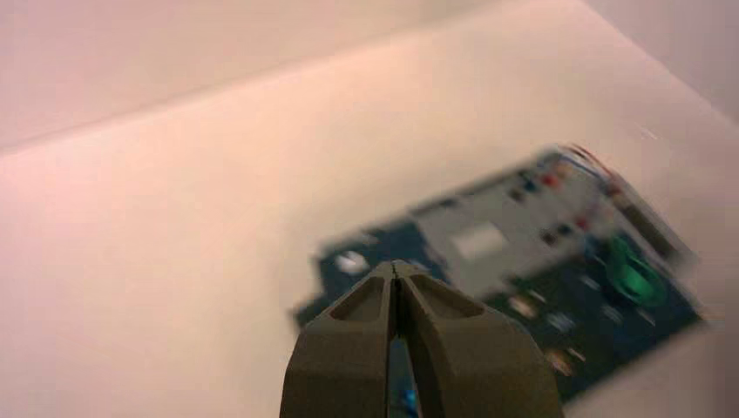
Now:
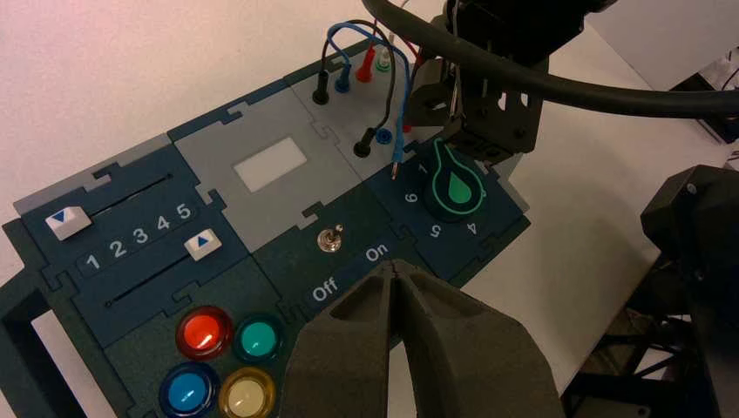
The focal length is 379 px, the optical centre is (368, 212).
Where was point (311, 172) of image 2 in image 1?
[509, 251]
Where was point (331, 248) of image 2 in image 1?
[526, 313]
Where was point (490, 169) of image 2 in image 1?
[663, 268]
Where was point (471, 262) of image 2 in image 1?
[647, 347]
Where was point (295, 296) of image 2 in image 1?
hidden
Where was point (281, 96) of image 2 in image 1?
[486, 192]
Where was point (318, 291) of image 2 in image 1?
hidden
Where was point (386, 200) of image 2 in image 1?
[569, 282]
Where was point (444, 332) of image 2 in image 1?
on the gripper
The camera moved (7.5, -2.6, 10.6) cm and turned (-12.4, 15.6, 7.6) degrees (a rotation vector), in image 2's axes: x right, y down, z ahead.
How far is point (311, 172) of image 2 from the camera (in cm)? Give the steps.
Match in image 1: (509, 251)
Lens distortion: small
Corrected for the turn = (509, 251) rotated by (12.4, -15.6, -7.6) degrees = (399, 157)
Disparity in x = 399 − 311 = 88 px
Pixels from centre = 399 − 368 = 31 px
Depth = (focal length × move right − pixels from centre × move ahead) ÷ disparity = (379 × 7.5 − 31 × 10.6) ÷ 88 = (2842.5 − 328.6) ÷ 88 = 2513.9 ÷ 88 = 28.6 cm
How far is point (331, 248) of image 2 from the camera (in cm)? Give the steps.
Match in image 1: (526, 313)
Lens distortion: small
Corrected for the turn = (526, 313) rotated by (12.4, -15.6, -7.6) degrees = (418, 211)
Disparity in x = 418 − 331 = 87 px
Pixels from centre = 418 − 368 = 50 px
Depth = (focal length × move right − pixels from centre × move ahead) ÷ disparity = (379 × 7.5 − 50 × 10.6) ÷ 87 = (2842.5 − 530) ÷ 87 = 2312.5 ÷ 87 = 26.6 cm
